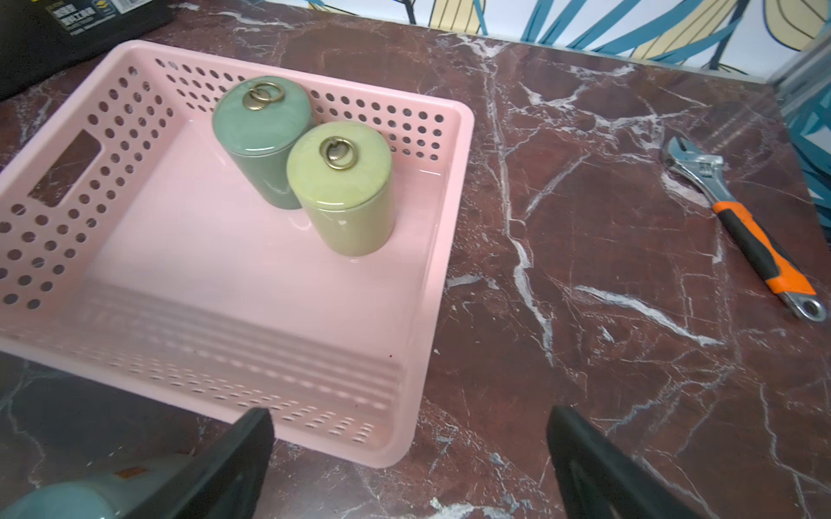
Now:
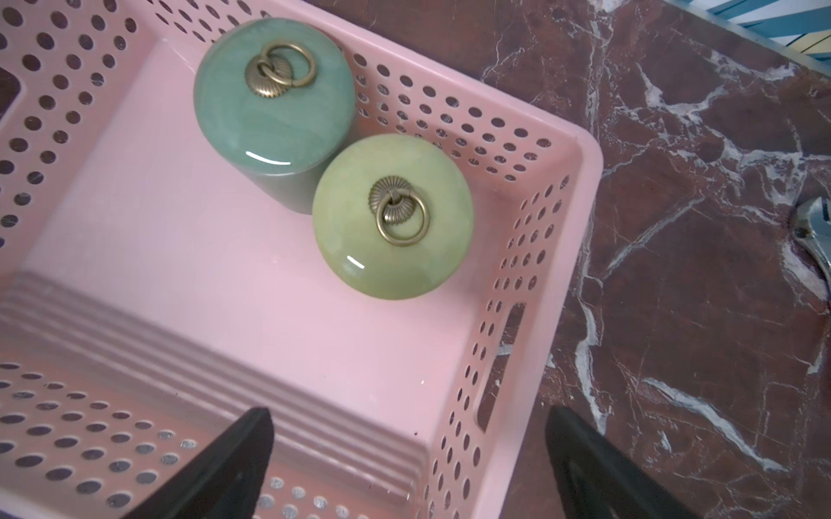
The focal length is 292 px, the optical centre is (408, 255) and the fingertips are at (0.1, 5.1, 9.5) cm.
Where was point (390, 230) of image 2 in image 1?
[333, 163]
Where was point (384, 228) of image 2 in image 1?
[329, 162]
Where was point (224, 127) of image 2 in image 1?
[232, 135]
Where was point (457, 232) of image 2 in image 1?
[378, 162]
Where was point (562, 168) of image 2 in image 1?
[456, 132]
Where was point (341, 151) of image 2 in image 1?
[302, 135]
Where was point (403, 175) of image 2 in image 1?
[339, 135]
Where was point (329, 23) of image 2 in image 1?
[292, 75]
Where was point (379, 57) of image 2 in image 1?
[325, 88]
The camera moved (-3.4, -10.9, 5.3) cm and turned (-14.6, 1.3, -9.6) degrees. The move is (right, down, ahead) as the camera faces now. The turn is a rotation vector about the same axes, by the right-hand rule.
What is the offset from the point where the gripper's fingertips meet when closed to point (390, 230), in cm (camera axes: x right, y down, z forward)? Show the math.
In image 1: (333, 163)
Lens distortion: small
Corrected for the turn = (333, 163) rotated by (14.6, -1.3, 9.6) degrees = (341, 57)
Shift in y = 57 − 230 = -173 px
Pixels from centre = 57 − 255 = -198 px
Depth = (focal length × move down − pixels from centre × move ahead) / shift = (292 × (-10.9) − (-198) × 5.3) / (-173) = (-3182.8 − (-1049.4)) / (-173) = -2133.4 / (-173) = 12.3 cm
Right of the camera = (x − centre x) × depth / focal length = (390 − 408) × 12.3 / 292 = -0.8 cm
Down from the camera = (y − centre y) × depth / focal length = (230 − 255) × 12.3 / 292 = -1.1 cm
From the fingertips = (right, down, depth) − fingertips = (-0.8, -1.1, 12.3) − (0.1, 5.1, 9.5) = (-0.9, -6.2, 2.8) cm
If I closed now, would that point be between the fingertips? no
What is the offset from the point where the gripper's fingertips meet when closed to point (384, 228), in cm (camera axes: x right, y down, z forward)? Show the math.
In image 1: (329, 162)
Lens distortion: small
Corrected for the turn = (329, 162) rotated by (14.6, -1.3, 9.6) degrees = (337, 55)
Shift in y = 55 − 228 = -173 px
Pixels from centre = 55 − 255 = -200 px
Depth = (focal length × move down − pixels from centre × move ahead) / shift = (292 × (-10.9) − (-200) × 5.3) / (-173) = (-3182.8 − (-1060)) / (-173) = -2122.8 / (-173) = 12.3 cm
Right of the camera = (x − centre x) × depth / focal length = (384 − 408) × 12.3 / 292 = -1.0 cm
Down from the camera = (y − centre y) × depth / focal length = (228 − 255) × 12.3 / 292 = -1.1 cm
From the fingertips = (right, down, depth) − fingertips = (-1.0, -1.1, 12.3) − (0.1, 5.1, 9.5) = (-1.1, -6.2, 2.8) cm
If I closed now, would that point be between the fingertips? no
